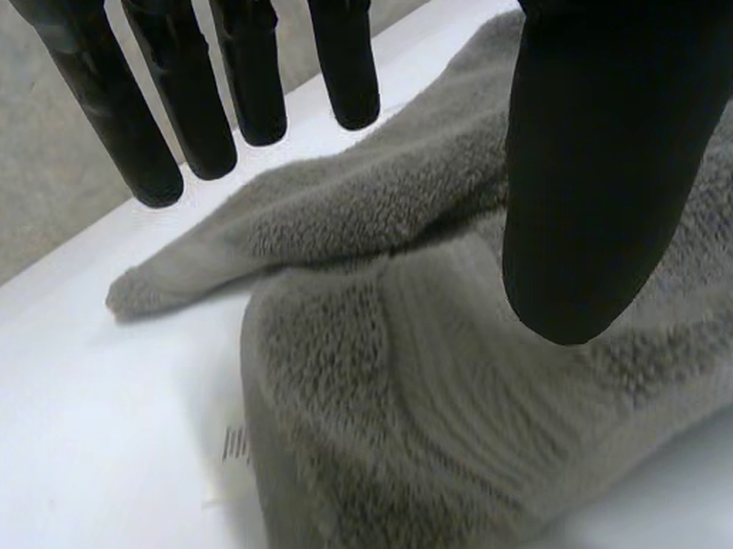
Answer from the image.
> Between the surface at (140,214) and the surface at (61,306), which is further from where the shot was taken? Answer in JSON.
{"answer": "surface at (140,214)"}
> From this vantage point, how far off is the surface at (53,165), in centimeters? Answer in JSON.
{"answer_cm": 57.4}
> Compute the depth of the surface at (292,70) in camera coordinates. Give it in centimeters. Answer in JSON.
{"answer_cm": 66.9}
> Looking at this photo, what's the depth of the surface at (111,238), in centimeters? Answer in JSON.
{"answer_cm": 52.7}
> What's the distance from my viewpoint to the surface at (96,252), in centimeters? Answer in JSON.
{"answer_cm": 51.3}
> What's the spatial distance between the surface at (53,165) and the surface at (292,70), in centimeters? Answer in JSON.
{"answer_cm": 29.4}
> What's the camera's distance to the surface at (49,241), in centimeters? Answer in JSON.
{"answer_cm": 59.2}
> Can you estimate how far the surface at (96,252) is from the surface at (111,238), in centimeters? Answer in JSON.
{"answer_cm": 2.2}
